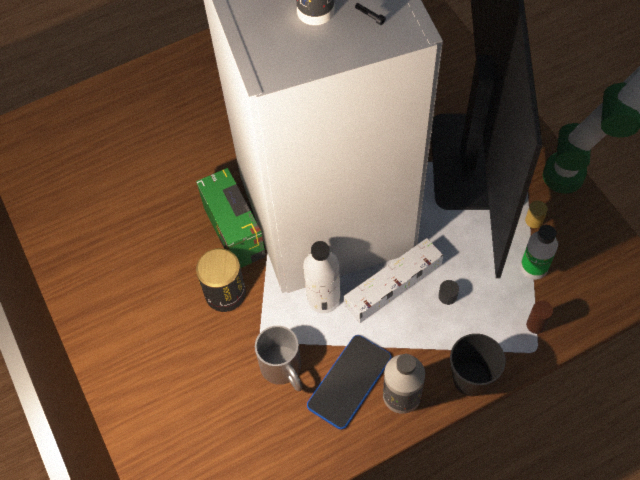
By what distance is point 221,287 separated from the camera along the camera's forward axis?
1.504 meters

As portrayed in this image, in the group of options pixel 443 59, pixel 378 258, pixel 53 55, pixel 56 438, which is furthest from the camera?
pixel 53 55

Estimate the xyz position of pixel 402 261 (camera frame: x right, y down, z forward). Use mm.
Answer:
(146, 38, 1585)

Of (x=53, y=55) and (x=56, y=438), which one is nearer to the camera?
(x=56, y=438)

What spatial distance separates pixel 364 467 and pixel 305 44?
2.286ft

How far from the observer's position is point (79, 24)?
9.107 ft

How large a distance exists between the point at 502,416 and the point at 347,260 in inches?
30.51

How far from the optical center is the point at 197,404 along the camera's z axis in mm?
1514

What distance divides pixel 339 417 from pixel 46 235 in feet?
2.157

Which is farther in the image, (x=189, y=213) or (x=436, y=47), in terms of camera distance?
(x=189, y=213)

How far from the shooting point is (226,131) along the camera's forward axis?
1.786 meters

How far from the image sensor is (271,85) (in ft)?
3.674

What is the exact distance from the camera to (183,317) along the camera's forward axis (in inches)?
62.71

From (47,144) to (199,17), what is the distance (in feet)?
3.668

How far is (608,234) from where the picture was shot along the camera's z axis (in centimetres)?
164.3

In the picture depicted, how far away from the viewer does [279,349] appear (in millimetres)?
1552

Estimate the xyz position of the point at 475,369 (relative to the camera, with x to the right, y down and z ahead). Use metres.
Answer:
(0.265, 0.221, 1.522)
